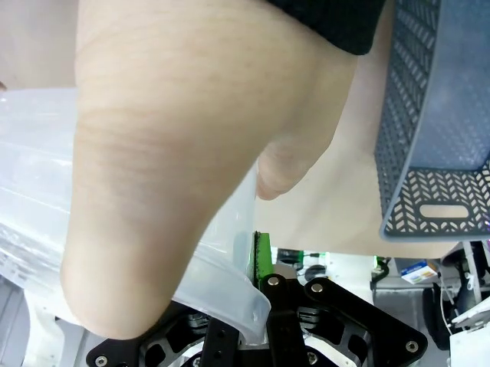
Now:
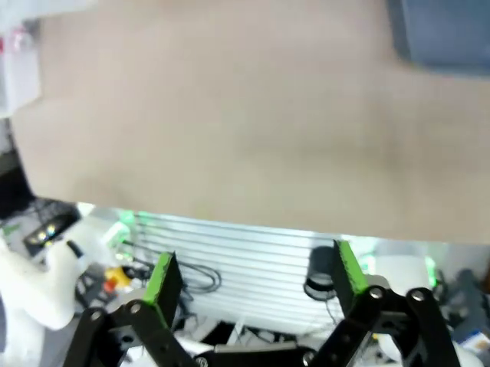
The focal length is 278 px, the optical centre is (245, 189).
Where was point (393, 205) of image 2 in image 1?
[347, 240]
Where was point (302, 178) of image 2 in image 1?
[279, 225]
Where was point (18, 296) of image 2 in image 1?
[48, 309]
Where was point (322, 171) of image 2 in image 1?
[295, 222]
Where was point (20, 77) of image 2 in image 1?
out of view
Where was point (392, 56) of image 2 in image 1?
[370, 162]
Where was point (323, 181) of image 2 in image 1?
[295, 227]
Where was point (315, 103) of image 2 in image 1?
[294, 187]
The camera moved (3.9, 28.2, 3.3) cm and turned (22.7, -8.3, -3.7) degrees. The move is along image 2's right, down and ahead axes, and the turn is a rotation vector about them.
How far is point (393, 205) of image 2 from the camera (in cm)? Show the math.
In image 1: (347, 240)
Lens distortion: too large to triangulate
Depth ~ 37.6 cm
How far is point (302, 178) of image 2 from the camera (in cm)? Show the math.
In image 1: (279, 225)
Lens distortion: small
Corrected for the turn = (279, 225) rotated by (-22.7, 8.3, 3.7) degrees = (323, 358)
Shift in y = 358 - 178 = 180 px
Pixels from centre = 358 - 189 = 169 px
Depth = (focal length * move down - pixels from centre * move ahead) / shift = (278 * 28.2 - 169 * 3.3) / 180 = (7839.6 - 557.7) / 180 = 7281.9 / 180 = 40.5 cm
